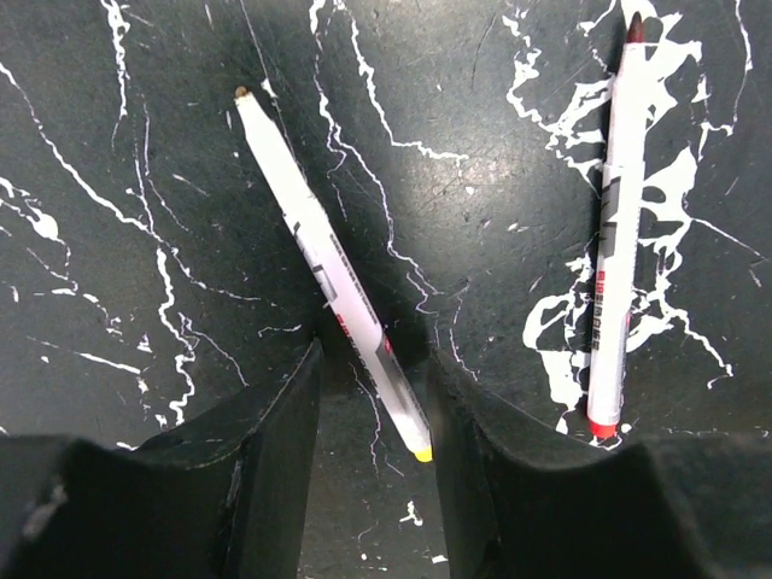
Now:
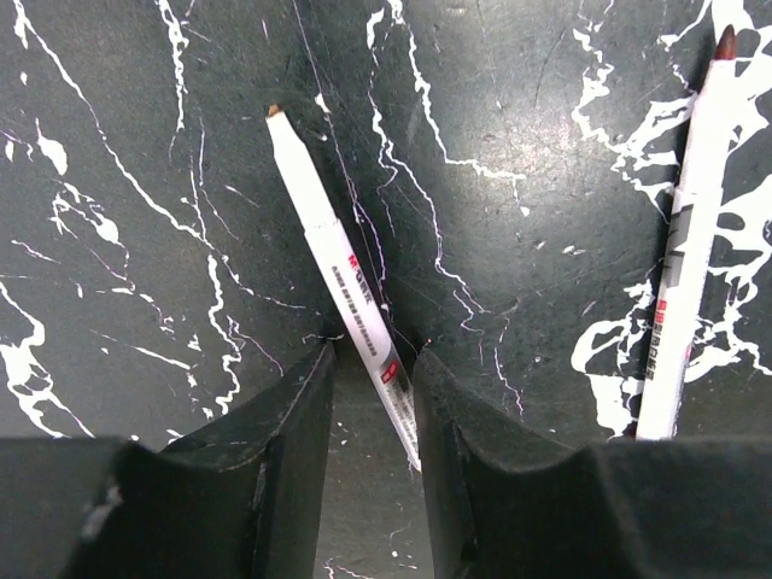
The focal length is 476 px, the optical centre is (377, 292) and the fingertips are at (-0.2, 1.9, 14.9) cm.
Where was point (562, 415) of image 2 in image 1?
[518, 394]
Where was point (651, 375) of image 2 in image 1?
[597, 346]
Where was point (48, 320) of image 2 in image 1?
out of view
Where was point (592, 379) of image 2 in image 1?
[543, 355]
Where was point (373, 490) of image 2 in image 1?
[338, 489]
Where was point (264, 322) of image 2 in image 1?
[218, 317]
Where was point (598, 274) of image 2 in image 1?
[541, 250]
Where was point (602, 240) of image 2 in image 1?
[543, 217]
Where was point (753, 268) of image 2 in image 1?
[676, 238]
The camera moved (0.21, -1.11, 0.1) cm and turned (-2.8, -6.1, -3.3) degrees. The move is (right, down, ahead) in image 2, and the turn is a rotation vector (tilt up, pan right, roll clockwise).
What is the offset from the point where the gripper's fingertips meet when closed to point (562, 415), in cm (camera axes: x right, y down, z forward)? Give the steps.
In image 1: (518, 394)
Lens distortion: small
Corrected for the turn = (518, 394) rotated by (2.8, 6.1, 3.3) degrees = (568, 383)
Parallax in y = 383 − 415 = -32 px
Pixels from centre = 383 − 292 = 91 px
Depth = (focal length × move down − pixels from centre × move ahead) ÷ parallax = (476 × (-1.11) − 91 × 0.1) ÷ (-32) = (-528.36 − 9.1) ÷ (-32) = -537.46 ÷ (-32) = 16.8 cm
Right of the camera = (x − centre x) × depth ÷ focal length = (562 − 377) × 16.8 ÷ 476 = 6.5 cm
Down from the camera = (y − centre y) × depth ÷ focal length = (415 − 292) × 16.8 ÷ 476 = 4.3 cm
From the fingertips = (right, down, depth) − fingertips = (6.5, 4.3, 16.8) − (-0.2, 1.9, 14.9) = (6.7, 2.4, 1.9) cm
Between the fingers? no
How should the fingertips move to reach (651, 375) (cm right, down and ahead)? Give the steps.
In image 1: (597, 346)
Lens distortion: small
Corrected for the turn = (597, 346) rotated by (2.8, 6.1, 3.3) degrees = (657, 340)
Parallax in y = 340 − 375 = -35 px
Pixels from centre = 340 − 292 = 48 px
Depth = (focal length × move down − pixels from centre × move ahead) ÷ parallax = (476 × (-1.11) − 48 × 0.1) ÷ (-35) = (-528.36 − 4.8) ÷ (-35) = -533.16 ÷ (-35) = 15.2 cm
Right of the camera ≈ 8.9 cm
Down from the camera ≈ 2.7 cm
From the fingertips = (right, down, depth) − fingertips = (8.9, 2.7, 15.2) − (-0.2, 1.9, 14.9) = (9.1, 0.8, 0.3) cm
Between the fingers? no
